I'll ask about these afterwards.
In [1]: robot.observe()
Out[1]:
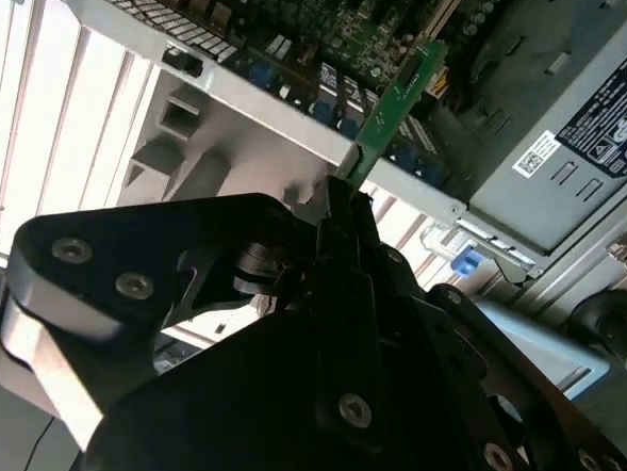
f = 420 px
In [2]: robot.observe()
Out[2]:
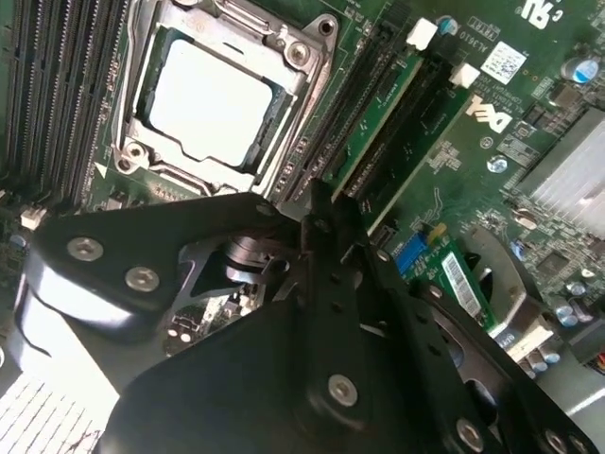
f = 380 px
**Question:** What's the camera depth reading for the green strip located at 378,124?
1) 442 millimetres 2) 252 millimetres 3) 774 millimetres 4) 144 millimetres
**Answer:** 4) 144 millimetres

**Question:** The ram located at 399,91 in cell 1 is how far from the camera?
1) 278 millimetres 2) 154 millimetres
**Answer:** 2) 154 millimetres

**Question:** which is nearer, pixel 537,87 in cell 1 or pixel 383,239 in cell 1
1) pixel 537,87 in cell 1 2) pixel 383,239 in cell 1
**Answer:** 1) pixel 537,87 in cell 1

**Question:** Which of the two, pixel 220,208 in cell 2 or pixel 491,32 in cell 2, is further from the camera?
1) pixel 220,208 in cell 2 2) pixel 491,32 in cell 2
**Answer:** 2) pixel 491,32 in cell 2

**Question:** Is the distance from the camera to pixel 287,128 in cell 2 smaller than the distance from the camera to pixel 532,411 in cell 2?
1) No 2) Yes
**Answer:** 1) No

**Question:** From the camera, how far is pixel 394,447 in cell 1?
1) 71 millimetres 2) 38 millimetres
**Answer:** 1) 71 millimetres

